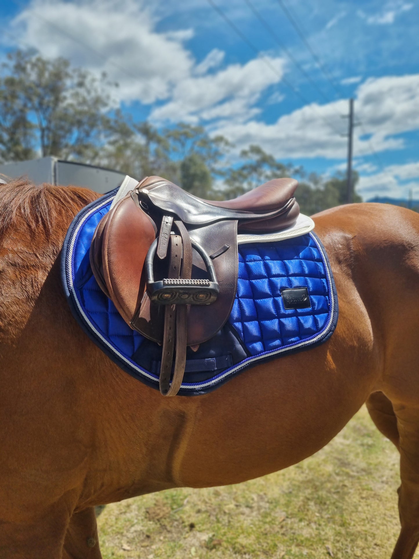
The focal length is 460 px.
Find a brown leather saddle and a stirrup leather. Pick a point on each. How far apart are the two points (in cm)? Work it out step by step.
Brown leather saddle: at (180, 260), depth: about 101.9 cm
Stirrup leather: at (176, 296), depth: about 97.1 cm
Gap across the image: about 7.8 cm
Depth gap = 101.9 - 97.1 = 4.8 cm
Total distance = sqrt(gap across the image^2 + depth gap^2) = sqrt(7.8^2 + 4.8^2) = 9.2 cm
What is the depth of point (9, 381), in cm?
95.7
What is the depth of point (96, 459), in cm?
105.5
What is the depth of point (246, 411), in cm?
107.6
